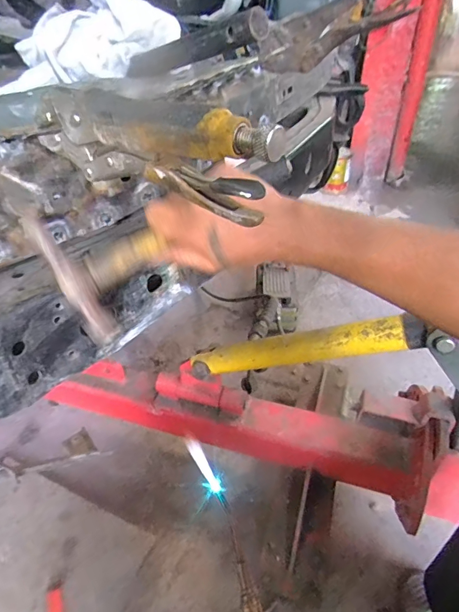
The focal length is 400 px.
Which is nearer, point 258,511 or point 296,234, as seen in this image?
point 296,234

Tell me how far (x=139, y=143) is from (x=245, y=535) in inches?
31.11

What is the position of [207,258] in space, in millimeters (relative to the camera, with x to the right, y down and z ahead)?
(-19, -42, 351)

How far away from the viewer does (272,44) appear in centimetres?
54.9

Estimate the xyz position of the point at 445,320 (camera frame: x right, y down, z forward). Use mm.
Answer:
(167, 11, 311)

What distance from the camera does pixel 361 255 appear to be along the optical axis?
0.32 metres

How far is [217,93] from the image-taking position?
1.576 feet

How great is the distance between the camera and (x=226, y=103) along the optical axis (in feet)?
1.64

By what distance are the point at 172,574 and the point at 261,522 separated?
22.0 centimetres

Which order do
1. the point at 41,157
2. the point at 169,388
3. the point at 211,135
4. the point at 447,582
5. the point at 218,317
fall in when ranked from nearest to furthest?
the point at 211,135 → the point at 41,157 → the point at 447,582 → the point at 169,388 → the point at 218,317

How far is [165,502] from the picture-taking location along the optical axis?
93.2 cm

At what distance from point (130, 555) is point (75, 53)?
2.755 ft

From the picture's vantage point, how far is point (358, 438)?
79.6 centimetres

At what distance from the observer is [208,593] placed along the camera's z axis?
0.78m

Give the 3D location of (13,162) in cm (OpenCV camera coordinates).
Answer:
(-17.3, -11.6, 32.1)

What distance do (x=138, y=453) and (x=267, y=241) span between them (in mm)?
818

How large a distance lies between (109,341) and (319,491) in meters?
0.60

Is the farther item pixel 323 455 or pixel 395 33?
pixel 395 33

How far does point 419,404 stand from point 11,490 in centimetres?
87.4

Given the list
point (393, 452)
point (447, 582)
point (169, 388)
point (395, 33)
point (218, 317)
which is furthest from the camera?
point (395, 33)

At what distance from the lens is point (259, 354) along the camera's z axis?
728 mm

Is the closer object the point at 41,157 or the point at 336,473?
the point at 41,157

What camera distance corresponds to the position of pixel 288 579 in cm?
69.5
